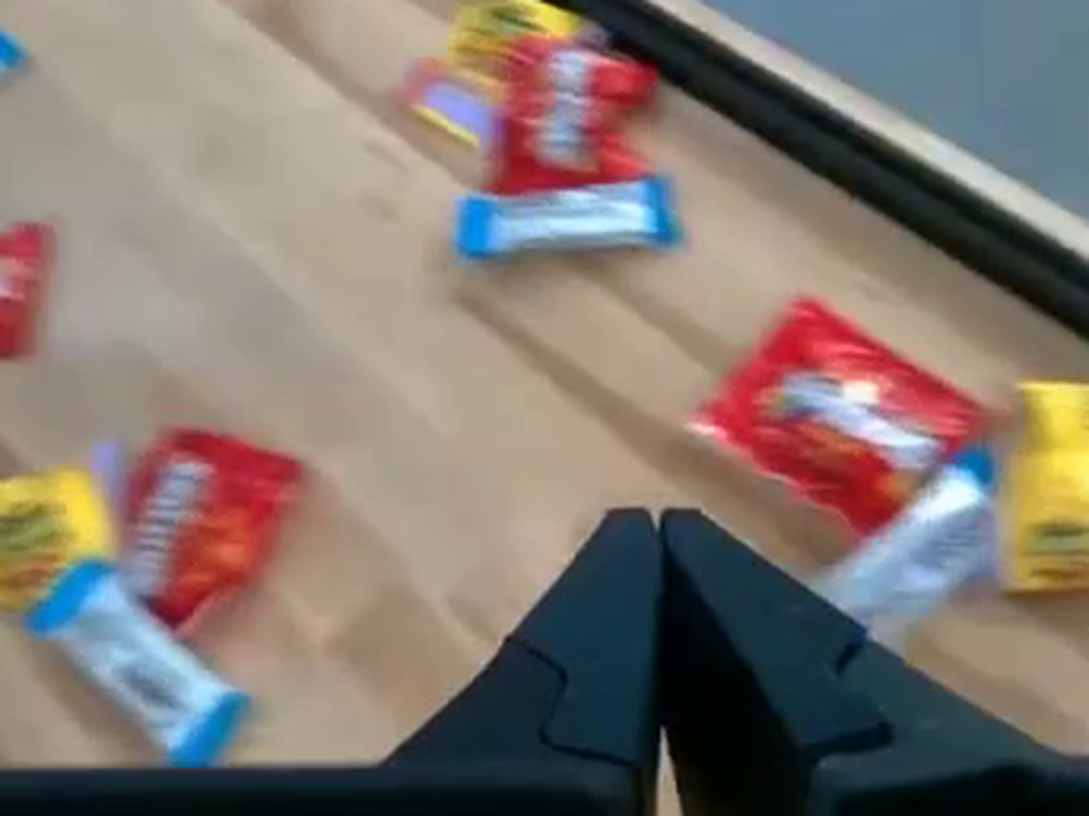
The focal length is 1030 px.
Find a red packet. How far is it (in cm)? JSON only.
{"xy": [842, 420], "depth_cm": 37.8}
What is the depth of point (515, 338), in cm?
42.9
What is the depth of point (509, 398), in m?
0.418
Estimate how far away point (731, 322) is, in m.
0.414
